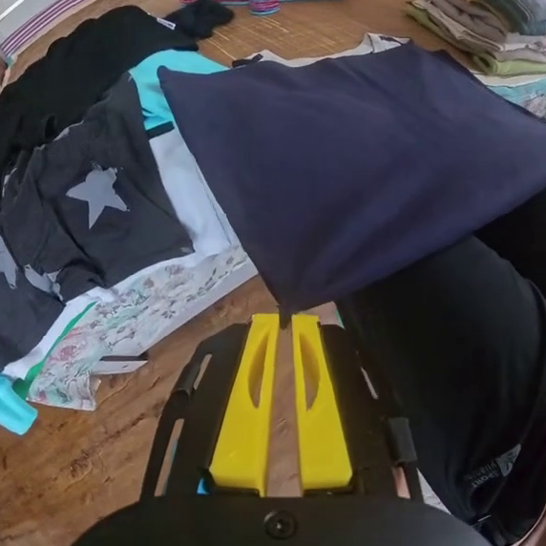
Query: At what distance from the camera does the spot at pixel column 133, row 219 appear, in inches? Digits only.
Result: 12.0
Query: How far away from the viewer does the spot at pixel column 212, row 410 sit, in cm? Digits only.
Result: 7.3
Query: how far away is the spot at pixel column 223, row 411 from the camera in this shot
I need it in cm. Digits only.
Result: 7.2
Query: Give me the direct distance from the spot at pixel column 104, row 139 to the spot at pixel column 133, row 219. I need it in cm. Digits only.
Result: 11.5
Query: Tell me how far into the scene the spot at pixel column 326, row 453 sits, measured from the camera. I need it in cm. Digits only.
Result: 5.8
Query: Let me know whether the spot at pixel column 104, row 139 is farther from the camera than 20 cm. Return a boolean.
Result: True
